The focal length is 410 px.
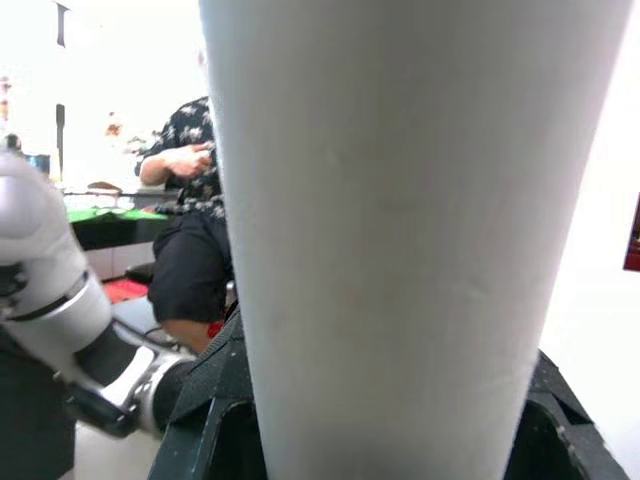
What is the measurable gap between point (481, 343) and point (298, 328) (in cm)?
2.6

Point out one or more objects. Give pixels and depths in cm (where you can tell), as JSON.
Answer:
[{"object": "leg", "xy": [401, 200], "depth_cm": 5.3}, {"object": "seated person", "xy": [189, 230]}]

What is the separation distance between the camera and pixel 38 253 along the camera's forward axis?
0.804ft

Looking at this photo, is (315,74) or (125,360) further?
(125,360)

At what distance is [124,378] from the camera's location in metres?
0.297

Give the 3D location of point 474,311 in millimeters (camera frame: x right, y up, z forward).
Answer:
(21, -10, 54)

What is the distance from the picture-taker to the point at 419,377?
5.6 cm

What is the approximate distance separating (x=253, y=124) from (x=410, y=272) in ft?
0.099

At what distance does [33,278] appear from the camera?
0.816ft

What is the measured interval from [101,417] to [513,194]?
1.050ft

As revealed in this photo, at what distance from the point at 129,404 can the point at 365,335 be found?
0.966ft

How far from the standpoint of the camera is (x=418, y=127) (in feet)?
0.165

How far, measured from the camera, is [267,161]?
6.4cm

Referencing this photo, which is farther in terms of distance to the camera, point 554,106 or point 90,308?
point 90,308

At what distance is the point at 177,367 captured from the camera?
0.304 metres

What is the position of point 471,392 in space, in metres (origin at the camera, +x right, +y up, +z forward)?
(0.022, -0.023, 0.059)

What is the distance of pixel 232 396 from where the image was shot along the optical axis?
6.6cm
